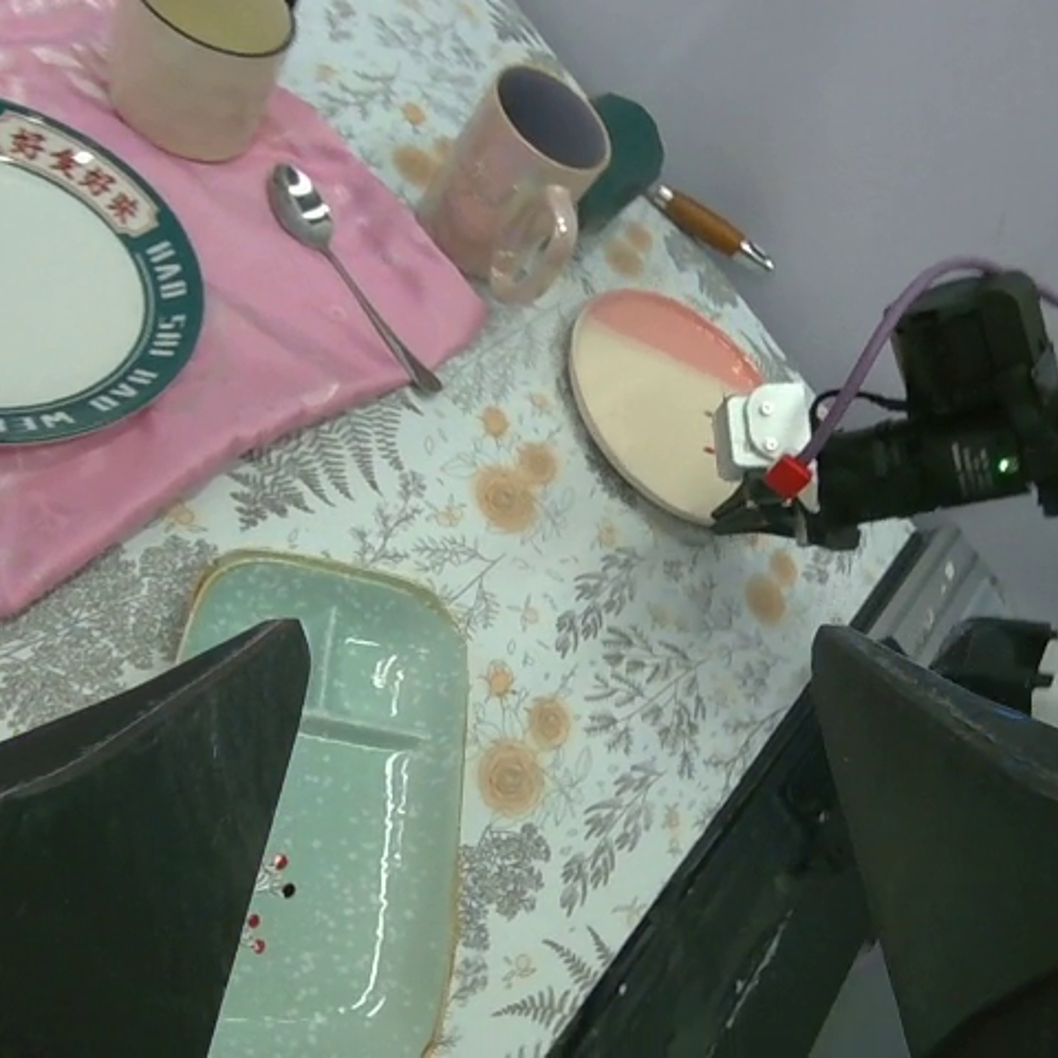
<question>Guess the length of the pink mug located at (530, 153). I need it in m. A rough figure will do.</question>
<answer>Roughly 0.14 meters.</answer>
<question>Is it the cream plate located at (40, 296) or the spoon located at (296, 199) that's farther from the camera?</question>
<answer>The spoon is further away.</answer>
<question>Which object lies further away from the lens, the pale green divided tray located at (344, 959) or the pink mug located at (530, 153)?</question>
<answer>The farther one is the pink mug.</answer>
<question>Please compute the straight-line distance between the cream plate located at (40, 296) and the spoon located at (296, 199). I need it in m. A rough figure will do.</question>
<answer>Estimated: 0.16 meters.</answer>
